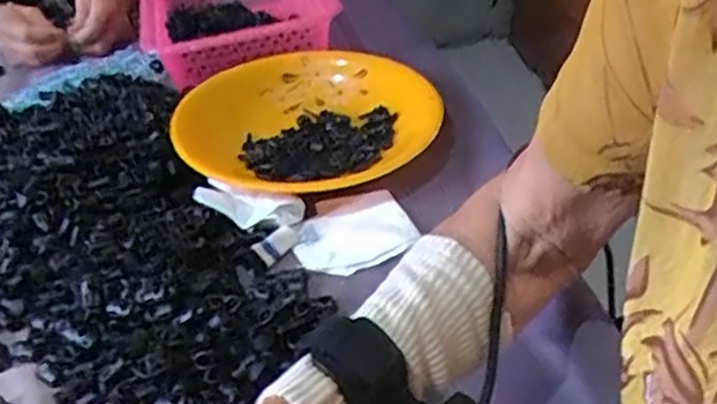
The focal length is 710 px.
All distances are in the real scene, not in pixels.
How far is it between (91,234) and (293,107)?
0.855ft

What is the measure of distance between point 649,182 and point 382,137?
40.7cm

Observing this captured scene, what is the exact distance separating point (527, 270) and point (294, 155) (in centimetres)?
31.8

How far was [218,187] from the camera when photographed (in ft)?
1.970

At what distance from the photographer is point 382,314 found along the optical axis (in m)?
0.337

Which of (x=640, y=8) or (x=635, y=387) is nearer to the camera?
(x=640, y=8)

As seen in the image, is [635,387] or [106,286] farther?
[106,286]

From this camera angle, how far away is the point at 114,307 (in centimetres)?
48.8

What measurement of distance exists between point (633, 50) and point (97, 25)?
2.739ft

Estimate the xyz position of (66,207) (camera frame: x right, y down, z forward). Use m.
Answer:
(-0.238, 0.004, 0.574)

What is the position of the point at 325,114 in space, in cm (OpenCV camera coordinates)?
(-3.3, -8.8, 71.5)

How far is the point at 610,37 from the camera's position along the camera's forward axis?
27.5 centimetres

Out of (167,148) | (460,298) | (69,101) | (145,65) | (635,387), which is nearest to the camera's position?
(635,387)

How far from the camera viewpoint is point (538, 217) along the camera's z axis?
0.358 meters

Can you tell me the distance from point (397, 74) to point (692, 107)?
50.3 cm

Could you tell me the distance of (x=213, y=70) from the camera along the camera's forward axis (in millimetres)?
772

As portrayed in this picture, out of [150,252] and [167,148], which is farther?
[167,148]

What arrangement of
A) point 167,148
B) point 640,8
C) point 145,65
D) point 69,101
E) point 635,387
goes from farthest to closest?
1. point 145,65
2. point 69,101
3. point 167,148
4. point 635,387
5. point 640,8

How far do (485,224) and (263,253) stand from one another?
0.227 metres

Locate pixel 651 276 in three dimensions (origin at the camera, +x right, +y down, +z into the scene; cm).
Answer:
(12.3, 3.1, 29.6)

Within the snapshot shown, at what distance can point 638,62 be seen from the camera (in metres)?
0.272

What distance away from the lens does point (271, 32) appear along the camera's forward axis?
753 mm

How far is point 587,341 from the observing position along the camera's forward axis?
1.386 feet
